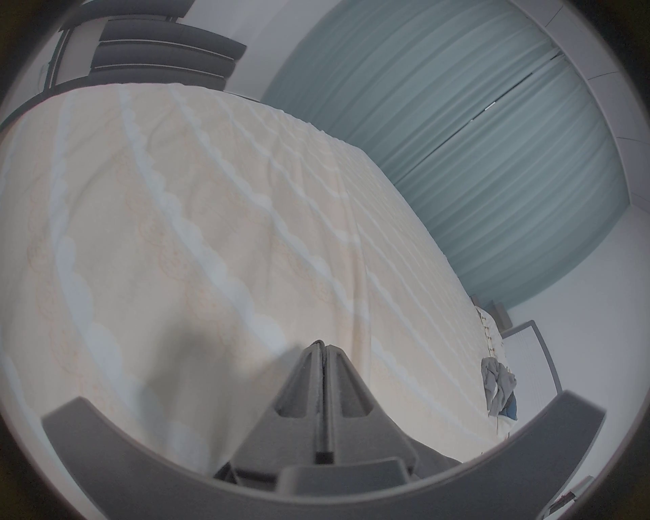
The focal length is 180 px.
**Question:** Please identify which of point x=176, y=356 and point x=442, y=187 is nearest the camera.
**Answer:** point x=176, y=356

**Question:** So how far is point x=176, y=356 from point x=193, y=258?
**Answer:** 5.8cm

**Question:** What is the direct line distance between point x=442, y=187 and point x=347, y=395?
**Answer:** 154.4cm

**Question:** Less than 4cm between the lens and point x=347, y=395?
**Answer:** nope

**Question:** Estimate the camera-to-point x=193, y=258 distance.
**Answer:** 9.3cm

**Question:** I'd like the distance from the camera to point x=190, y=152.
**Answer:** 12.9cm

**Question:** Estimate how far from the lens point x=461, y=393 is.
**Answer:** 24.5cm

